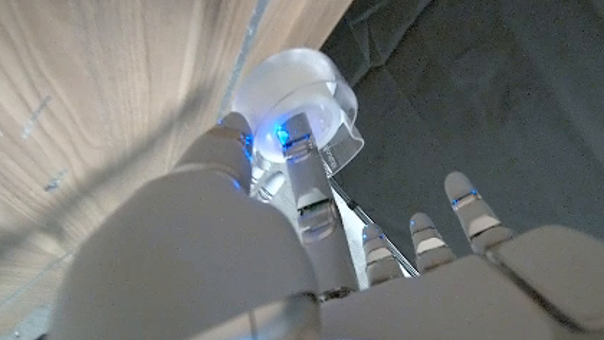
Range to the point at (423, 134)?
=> Depth: 63.5cm.
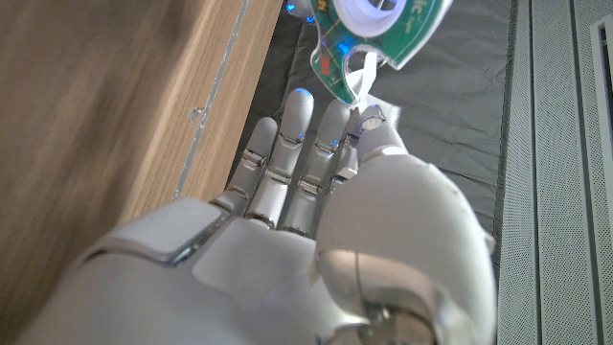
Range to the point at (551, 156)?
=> Depth: 105.5cm.
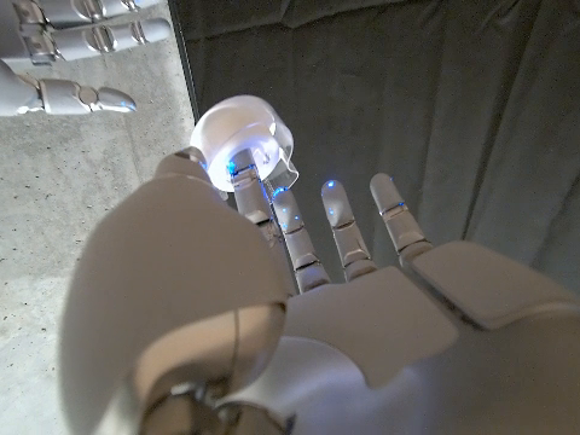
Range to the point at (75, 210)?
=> Depth: 67.9cm.
